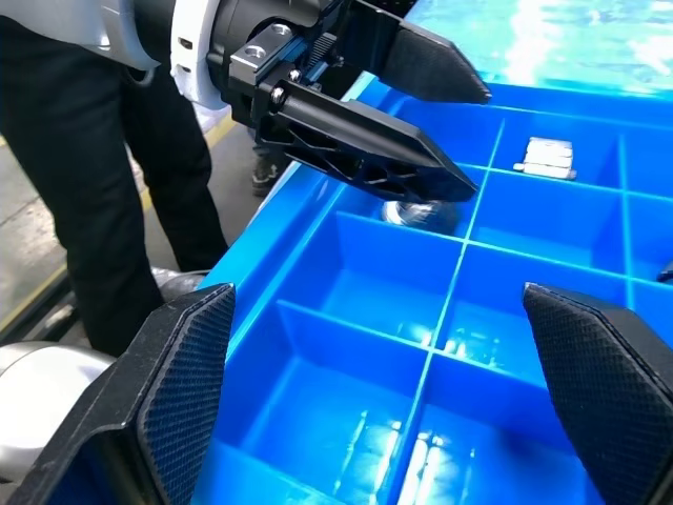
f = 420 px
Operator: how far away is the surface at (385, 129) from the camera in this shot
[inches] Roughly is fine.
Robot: About 5 in
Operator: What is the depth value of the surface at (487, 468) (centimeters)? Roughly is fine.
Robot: About 14 cm
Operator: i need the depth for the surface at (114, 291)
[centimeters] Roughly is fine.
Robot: About 72 cm
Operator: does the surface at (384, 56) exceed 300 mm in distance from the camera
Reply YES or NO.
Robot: NO
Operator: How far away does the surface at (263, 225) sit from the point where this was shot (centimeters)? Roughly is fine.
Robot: About 15 cm
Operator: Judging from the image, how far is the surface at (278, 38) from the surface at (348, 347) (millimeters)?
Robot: About 108 mm
